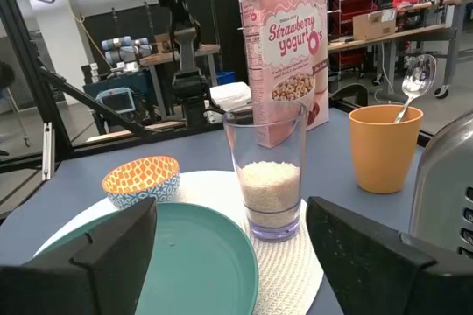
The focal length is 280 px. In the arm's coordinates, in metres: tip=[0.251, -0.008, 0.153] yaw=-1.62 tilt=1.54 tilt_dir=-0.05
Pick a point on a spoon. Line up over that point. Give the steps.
Spoon: pixel (413, 77)
Where the gripper would land: below the picture
Offset right in the picture ≈ 0.252 m
Offset up in the picture ≈ 0.270 m
Picture right, in the arm's axes = (cos(yaw), sin(yaw)) = (cos(-1.62), sin(-1.62)) = (-0.049, -0.999)
Picture up, in the arm's axes = (-sin(yaw), cos(yaw)) = (0.999, -0.049)
Move = offset right × picture right + offset up × picture up = 0.252 × (-0.049, -0.999) + 0.270 × (0.999, -0.049) = (0.257, -0.265) m
Target = tip + move = (0.251, -0.008) + (0.257, -0.265) = (0.508, -0.273) m
Distance to move = √(0.257² + (-0.265)²) = 0.369 m
Already lined up (within 0.02 m)? 0.369 ≥ 0.02, so no
